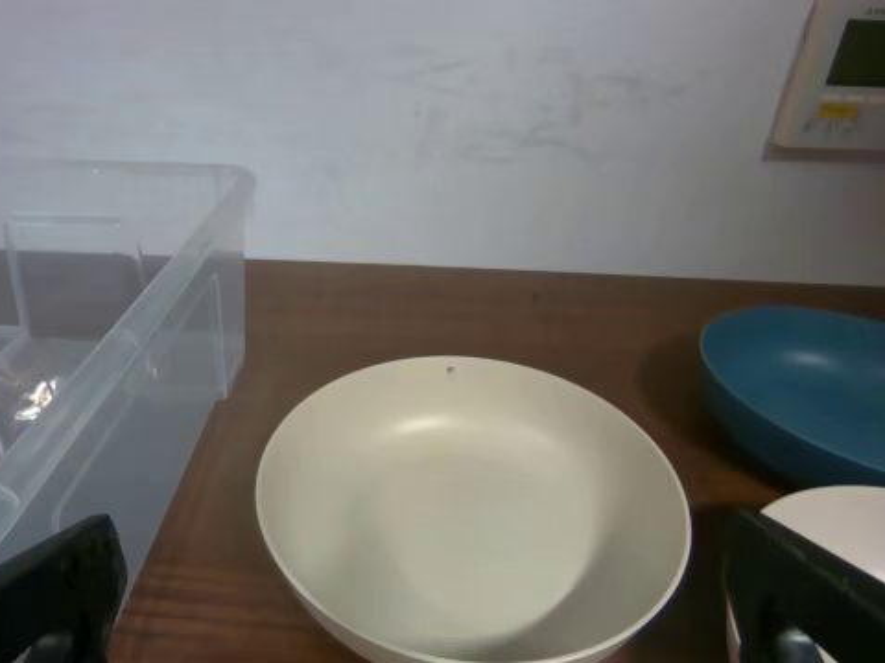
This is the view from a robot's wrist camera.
**Along the line the hand is pointing, how far ahead of the fingertips does the cream bowl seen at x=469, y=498 lie? Say it as you would aloud.**
Twenty centimetres.

**Can you see if the cream bowl is left of the fingertips? Reply YES or NO.**
NO.

